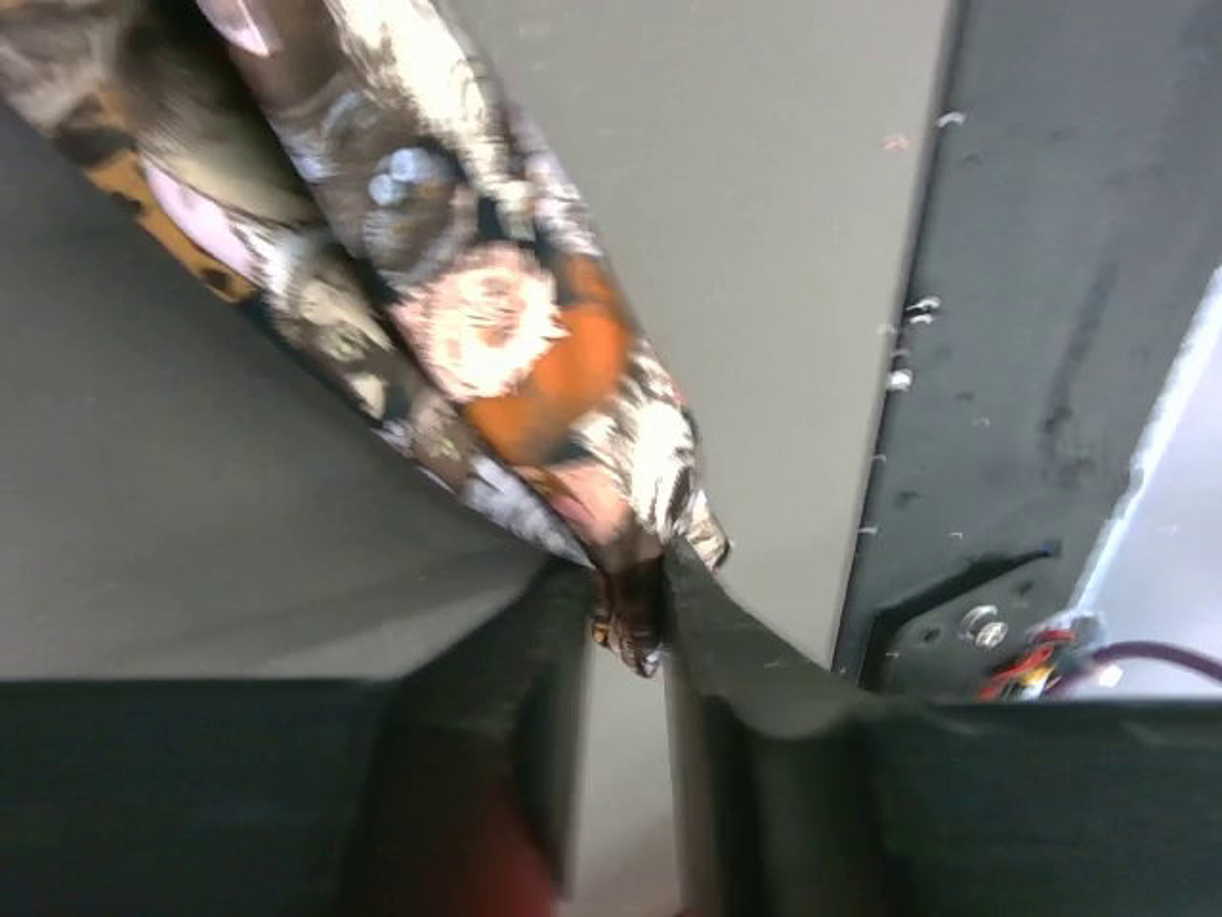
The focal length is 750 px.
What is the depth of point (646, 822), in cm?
22.4
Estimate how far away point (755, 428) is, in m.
0.16
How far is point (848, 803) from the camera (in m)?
0.03
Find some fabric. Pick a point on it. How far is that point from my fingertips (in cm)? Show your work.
Where the fingertips would meet: at (625, 556), depth: about 14.9 cm
Fabric: at (325, 153), depth: about 8.5 cm
Forward = object depth - fingertip depth = 8.5 - 14.9 = -6.4 cm
Right of the fingertips: about -3.5 cm
Down from the fingertips: about -5.4 cm
Straight-line distance = sqrt(forward^2 + right^2 + down^2) = sqrt((-6.4)^2 + (-3.5)^2 + (-5.4)^2) = 9.1 cm
